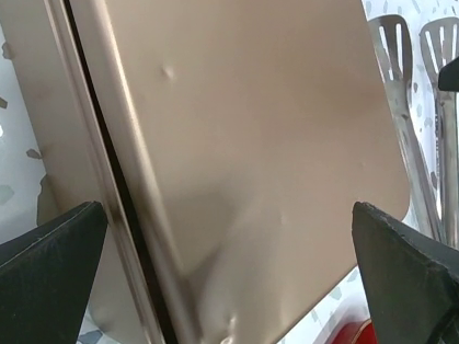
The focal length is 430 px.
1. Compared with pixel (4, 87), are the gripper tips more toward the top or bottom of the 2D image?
Bottom
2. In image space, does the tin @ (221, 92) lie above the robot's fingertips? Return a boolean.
True
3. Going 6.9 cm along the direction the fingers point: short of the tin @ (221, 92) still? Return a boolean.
False
